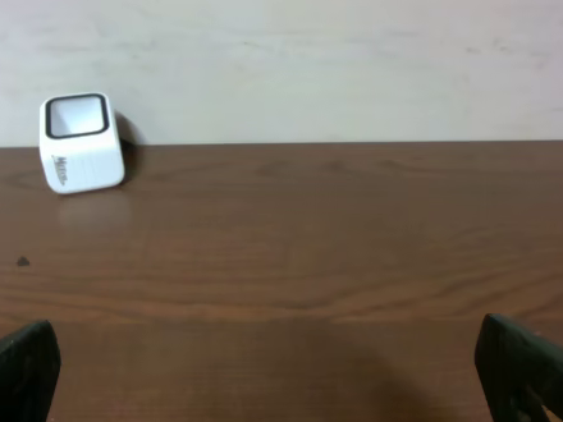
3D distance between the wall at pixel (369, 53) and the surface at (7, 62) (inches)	19.4
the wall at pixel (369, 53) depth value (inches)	21.9
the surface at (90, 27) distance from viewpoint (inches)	20.7
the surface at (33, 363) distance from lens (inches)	3.2
